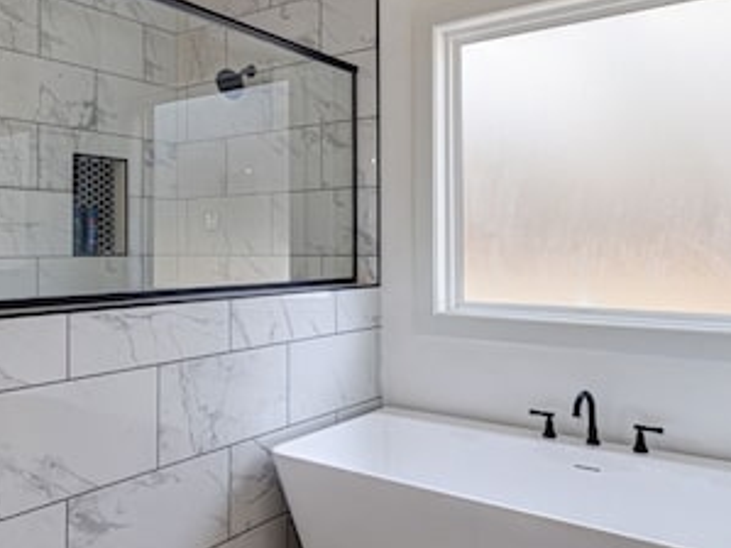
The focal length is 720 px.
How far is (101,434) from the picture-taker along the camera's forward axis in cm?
193

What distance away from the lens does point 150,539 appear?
6.88 ft

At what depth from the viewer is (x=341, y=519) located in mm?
2248

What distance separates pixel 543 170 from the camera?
2857mm

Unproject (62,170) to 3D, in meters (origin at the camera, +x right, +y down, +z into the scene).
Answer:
(-0.91, -0.31, 2.06)

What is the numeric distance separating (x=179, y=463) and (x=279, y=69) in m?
1.60

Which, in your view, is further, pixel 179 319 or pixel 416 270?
pixel 416 270

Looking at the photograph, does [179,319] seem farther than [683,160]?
No

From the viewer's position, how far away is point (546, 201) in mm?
2853

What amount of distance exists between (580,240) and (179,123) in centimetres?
155

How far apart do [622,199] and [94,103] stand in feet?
6.23

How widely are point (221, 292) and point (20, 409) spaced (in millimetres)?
805

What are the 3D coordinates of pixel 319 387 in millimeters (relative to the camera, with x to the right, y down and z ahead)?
(-187, 423, 2740)

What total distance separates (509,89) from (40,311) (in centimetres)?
198

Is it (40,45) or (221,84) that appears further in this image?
(221,84)

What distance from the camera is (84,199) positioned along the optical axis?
6.94 feet

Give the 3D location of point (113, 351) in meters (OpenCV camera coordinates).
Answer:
(-0.70, 0.21, 1.95)

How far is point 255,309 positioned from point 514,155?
1.22 m

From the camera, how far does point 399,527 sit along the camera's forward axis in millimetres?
2126

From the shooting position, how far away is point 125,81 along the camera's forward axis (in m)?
2.34

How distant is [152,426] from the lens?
208 centimetres
